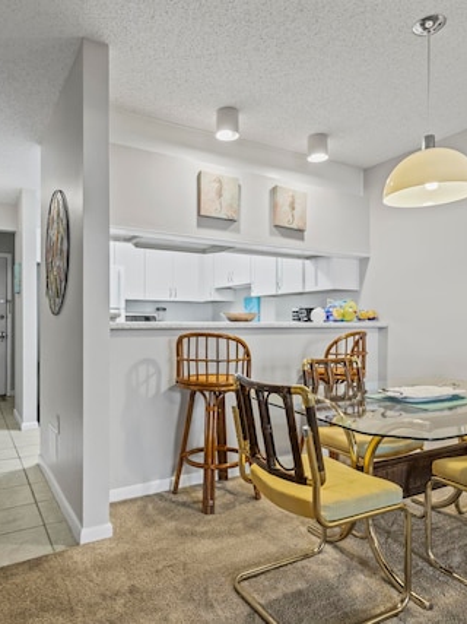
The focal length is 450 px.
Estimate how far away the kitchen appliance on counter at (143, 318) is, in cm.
527.5
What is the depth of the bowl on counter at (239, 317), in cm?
338.3
